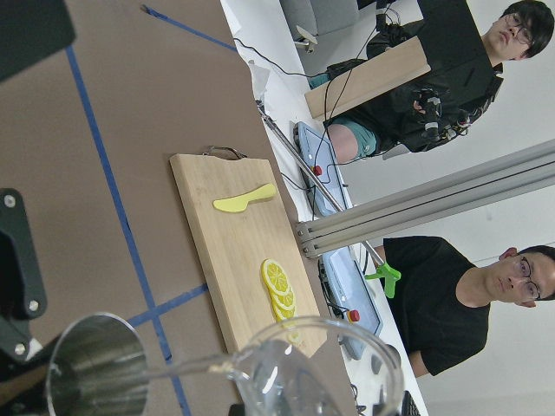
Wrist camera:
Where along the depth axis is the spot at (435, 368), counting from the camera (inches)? Roughly 57.5 in from the viewpoint.
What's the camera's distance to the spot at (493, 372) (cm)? Its depth is about 246.4 cm.
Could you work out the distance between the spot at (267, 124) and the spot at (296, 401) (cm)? Approximately 88.0 cm.
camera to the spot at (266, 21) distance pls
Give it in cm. Maybe 130.5 cm.
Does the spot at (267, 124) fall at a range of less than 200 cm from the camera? Yes
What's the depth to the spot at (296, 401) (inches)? 6.3 in, roughly.
